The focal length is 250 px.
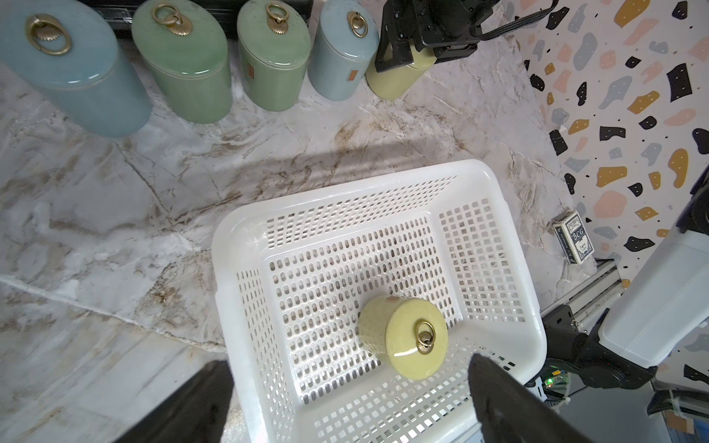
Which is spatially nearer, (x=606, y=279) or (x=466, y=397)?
(x=466, y=397)

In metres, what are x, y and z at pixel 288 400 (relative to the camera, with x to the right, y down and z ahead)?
(-0.069, 0.176, 0.276)

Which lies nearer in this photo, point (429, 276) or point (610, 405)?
point (429, 276)

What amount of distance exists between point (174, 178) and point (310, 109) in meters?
0.20

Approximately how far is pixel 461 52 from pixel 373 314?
0.34 m

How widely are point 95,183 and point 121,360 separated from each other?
176 mm

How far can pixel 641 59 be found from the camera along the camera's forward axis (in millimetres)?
476

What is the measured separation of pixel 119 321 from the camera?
256 mm

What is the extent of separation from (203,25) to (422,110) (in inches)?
13.37

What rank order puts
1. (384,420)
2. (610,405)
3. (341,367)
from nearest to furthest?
(384,420) → (341,367) → (610,405)

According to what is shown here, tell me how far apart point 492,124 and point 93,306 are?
66.1 cm

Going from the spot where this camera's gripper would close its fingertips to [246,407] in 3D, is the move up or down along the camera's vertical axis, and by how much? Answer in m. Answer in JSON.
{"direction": "down", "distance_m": 0.080}

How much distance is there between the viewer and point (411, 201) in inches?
13.84

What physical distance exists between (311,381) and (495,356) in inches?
9.65

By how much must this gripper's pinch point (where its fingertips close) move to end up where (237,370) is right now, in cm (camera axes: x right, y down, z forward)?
(-9.0, 5.3, 10.1)

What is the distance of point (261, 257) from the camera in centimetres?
29.9

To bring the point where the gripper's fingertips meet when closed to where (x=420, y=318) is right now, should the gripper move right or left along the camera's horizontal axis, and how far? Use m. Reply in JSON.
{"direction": "right", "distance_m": 0.076}

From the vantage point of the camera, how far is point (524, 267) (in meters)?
0.33

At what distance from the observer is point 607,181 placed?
561mm

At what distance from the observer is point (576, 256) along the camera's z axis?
0.51 m

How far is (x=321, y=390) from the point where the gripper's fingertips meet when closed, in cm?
25.7

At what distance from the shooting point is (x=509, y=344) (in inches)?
13.43

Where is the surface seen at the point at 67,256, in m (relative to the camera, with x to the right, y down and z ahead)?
(-0.285, 0.024, 0.250)

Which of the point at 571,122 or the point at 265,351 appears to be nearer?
the point at 265,351

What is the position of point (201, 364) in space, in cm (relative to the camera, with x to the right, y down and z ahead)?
(-16.5, 13.9, 27.5)

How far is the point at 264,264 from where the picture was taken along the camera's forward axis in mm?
304

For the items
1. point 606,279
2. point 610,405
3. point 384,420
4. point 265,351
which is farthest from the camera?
point 606,279
